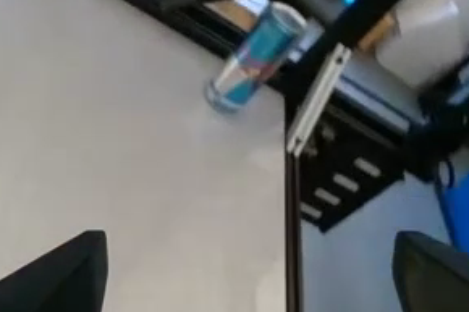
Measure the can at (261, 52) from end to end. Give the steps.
True size: about 14.1 cm
Edges: (219, 108), (294, 9)
Apparent size = sqrt((294 - 219)^2 + (108 - 9)^2) = 124 px
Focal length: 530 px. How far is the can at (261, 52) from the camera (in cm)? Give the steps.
Distance = focal length * true size / apparent size = 530 * 14.1 / 124 = 60.3 cm
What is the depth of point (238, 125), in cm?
63.6
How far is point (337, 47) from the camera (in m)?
0.68
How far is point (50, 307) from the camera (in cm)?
7.8
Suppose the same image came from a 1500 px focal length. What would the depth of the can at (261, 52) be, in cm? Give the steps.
Distance = focal length * true size / apparent size = 1500 * 14.1 / 124 = 170.6 cm
